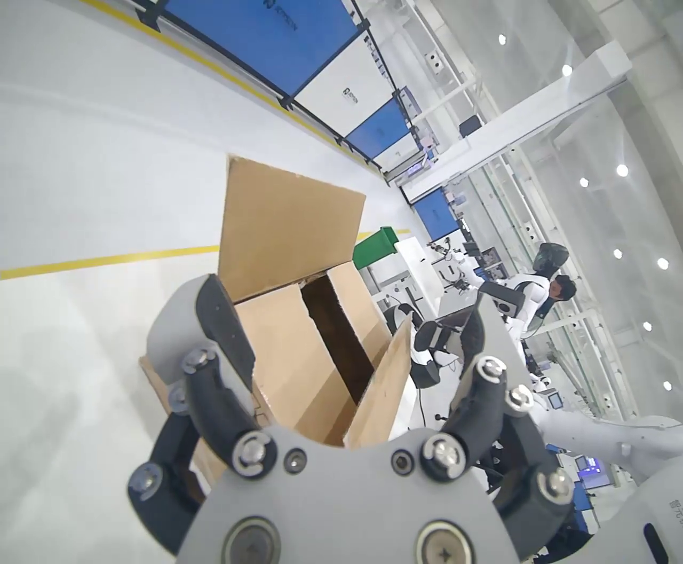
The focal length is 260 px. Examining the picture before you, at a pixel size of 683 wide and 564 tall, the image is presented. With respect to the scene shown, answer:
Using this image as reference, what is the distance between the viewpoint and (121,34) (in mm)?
1240

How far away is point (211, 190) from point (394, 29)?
19.540 feet

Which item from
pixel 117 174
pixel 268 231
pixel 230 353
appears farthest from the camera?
pixel 117 174

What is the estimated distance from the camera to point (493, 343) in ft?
0.31

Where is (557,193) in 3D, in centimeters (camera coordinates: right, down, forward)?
(445.4, -189.0, 521.4)

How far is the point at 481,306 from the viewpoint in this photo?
4.39 inches

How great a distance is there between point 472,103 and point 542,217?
9.446 feet

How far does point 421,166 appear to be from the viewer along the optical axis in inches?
222.38

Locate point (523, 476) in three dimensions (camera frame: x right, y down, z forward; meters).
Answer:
(0.047, 0.052, 0.064)

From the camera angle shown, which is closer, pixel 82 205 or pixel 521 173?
pixel 82 205

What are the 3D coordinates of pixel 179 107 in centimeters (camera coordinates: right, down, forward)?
(-99.0, -101.6, 141.3)

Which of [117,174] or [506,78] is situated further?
[506,78]

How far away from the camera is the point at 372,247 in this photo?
7.230 feet

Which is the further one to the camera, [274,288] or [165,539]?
[274,288]

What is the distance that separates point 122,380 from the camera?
0.26 m

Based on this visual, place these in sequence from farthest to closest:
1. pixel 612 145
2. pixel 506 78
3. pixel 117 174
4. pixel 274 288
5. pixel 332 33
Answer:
pixel 506 78 > pixel 612 145 > pixel 332 33 > pixel 117 174 > pixel 274 288

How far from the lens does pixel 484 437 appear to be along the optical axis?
0.215 ft

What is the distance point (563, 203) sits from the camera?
17.116 feet

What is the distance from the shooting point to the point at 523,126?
4400 mm

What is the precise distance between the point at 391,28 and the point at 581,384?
28.302 ft

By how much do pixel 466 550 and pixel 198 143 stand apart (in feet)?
6.11

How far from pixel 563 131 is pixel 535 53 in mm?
1542

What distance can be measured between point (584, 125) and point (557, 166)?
3.321 ft
